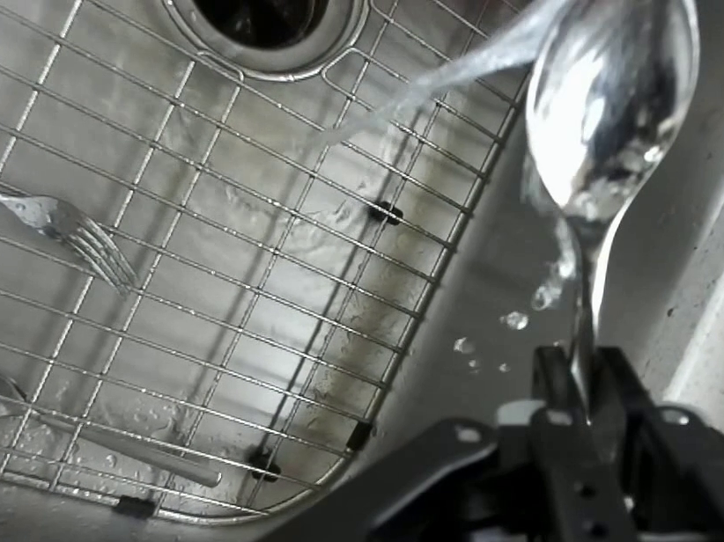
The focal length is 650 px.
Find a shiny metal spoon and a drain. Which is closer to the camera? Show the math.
Shiny metal spoon: at (613, 84), depth ≈ 16.9 cm
Drain: at (280, 38), depth ≈ 40.2 cm
Compare the depths: 16.9 < 40.2
Closer to the camera: shiny metal spoon
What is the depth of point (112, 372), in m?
0.39
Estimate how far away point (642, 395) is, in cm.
13.9
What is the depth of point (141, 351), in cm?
39.6
